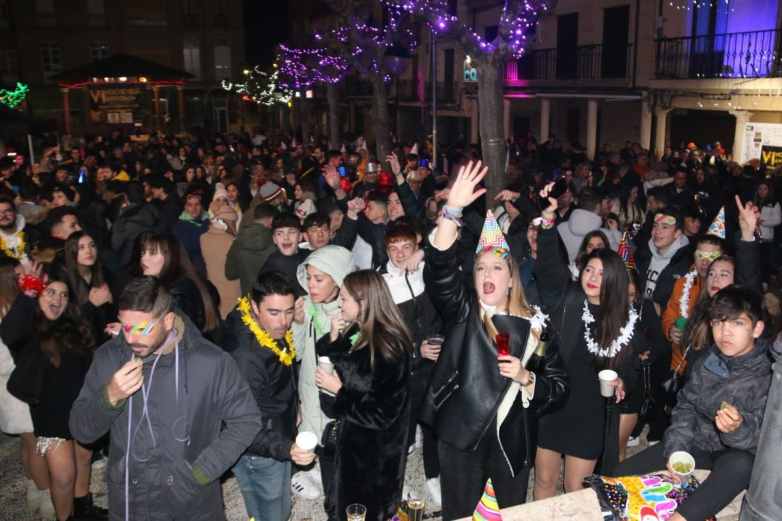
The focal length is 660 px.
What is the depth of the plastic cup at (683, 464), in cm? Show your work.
Edge pixels: (682, 450), (682, 481)
Real size ≈ 13.6 cm
Size in the image = 481 - 450 = 31 px
Distance from the camera = focal length · real size / size in the image = 660 · 13.6 / 31 = 289.5 cm
